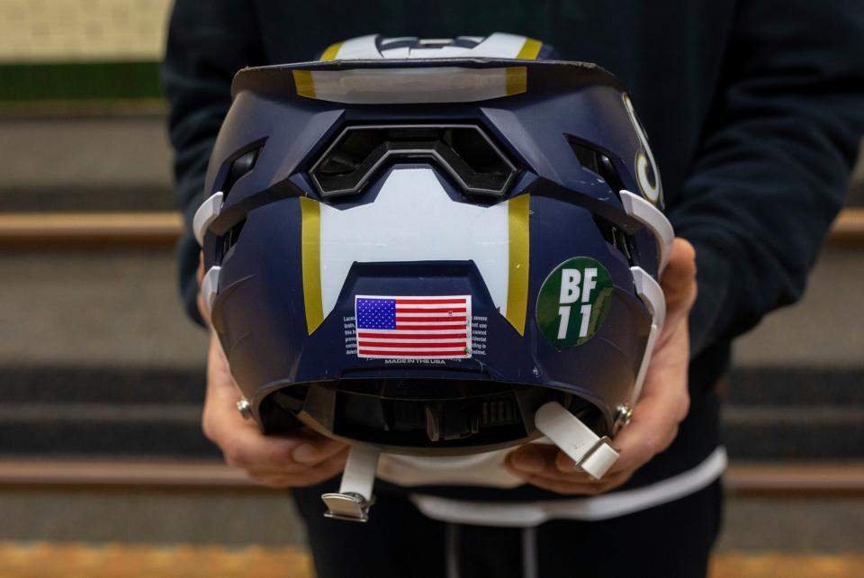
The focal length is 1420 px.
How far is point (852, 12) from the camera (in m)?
0.831
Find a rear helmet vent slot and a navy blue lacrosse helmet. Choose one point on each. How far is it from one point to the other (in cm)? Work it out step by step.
Rear helmet vent slot: at (414, 145), depth ≈ 69.0 cm
Navy blue lacrosse helmet: at (432, 242), depth ≈ 67.2 cm
Gap in the image plane ≈ 4.9 cm
Depth gap = 69.0 - 67.2 = 1.8 cm
Total distance = sqrt(gap in the image plane^2 + depth gap^2) = sqrt(4.9^2 + 1.8^2) = 5.2 cm
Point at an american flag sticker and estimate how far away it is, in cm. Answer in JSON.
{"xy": [413, 327], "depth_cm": 66.8}
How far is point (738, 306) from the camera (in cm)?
83.6
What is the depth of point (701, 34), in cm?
82.9
